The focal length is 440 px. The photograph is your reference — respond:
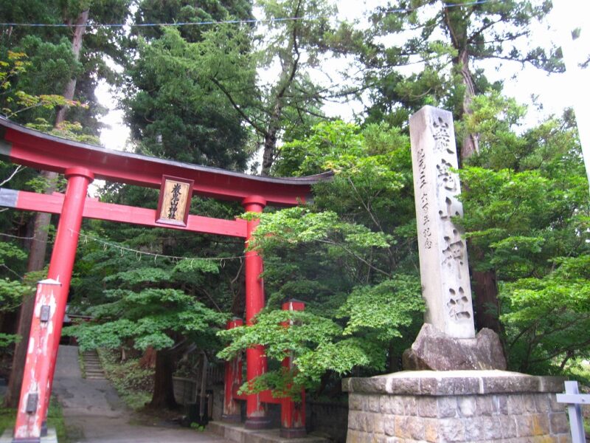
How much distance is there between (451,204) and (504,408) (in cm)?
278

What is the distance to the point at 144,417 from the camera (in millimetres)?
12945

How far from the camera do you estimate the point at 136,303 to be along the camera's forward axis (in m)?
9.60

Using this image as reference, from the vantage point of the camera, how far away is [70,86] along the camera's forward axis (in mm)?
13320

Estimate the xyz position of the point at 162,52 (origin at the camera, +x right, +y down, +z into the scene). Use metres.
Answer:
(-3.87, -4.93, 12.82)

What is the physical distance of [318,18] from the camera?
1180 centimetres

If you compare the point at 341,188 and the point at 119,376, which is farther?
the point at 119,376

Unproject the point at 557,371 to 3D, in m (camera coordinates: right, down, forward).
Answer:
(4.45, 2.55, 7.44)

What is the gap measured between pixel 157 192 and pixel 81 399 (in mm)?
8579

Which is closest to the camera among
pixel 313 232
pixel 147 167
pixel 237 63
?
pixel 313 232

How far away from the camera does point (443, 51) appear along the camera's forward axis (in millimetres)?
8844

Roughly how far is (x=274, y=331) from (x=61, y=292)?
13.6ft

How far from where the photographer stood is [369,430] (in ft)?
18.4

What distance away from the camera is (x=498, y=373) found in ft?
17.7

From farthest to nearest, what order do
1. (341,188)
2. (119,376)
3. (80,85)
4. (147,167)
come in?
(119,376) > (80,85) > (147,167) > (341,188)

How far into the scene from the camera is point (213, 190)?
33.7 feet

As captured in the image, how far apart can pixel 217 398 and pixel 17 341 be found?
16.3 feet

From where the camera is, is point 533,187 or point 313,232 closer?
point 533,187

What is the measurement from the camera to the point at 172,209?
30.8 feet

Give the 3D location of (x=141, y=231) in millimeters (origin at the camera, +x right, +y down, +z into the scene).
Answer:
(-4208, 274, 12055)

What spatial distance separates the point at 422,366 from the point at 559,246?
261 cm

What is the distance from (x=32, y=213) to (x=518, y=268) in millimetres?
14633

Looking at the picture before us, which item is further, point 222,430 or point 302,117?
point 302,117
